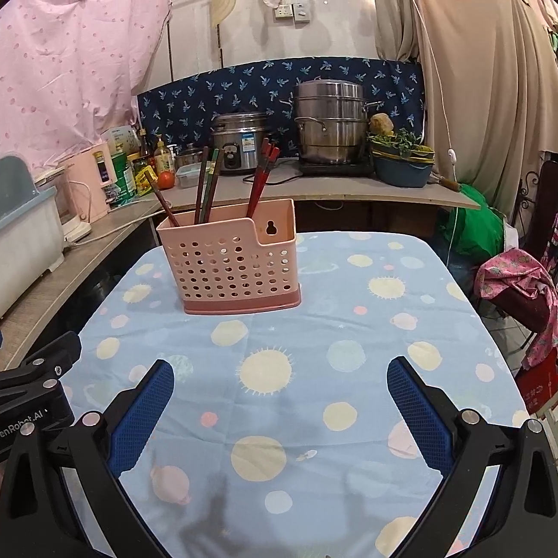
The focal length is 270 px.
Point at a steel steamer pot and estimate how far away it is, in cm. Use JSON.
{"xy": [330, 109], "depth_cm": 74.4}
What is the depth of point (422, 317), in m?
0.344
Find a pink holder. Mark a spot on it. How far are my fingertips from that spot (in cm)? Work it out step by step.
Where the fingertips would meet: at (283, 361), depth ~ 12.9 cm
Pink holder: at (232, 264), depth ~ 34.6 cm
Ahead = object depth - fingertip depth = 34.6 - 12.9 = 21.7 cm
Right of the fingertips ~ -6.5 cm
Down from the fingertips ~ -6.8 cm
Total distance = sqrt(ahead**2 + right**2 + down**2) = sqrt(21.7**2 + (-6.5)**2 + (-6.8)**2) = 23.7 cm
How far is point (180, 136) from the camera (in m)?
1.151
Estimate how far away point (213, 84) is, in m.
0.962
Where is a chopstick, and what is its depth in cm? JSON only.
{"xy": [204, 163], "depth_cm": 33.9}
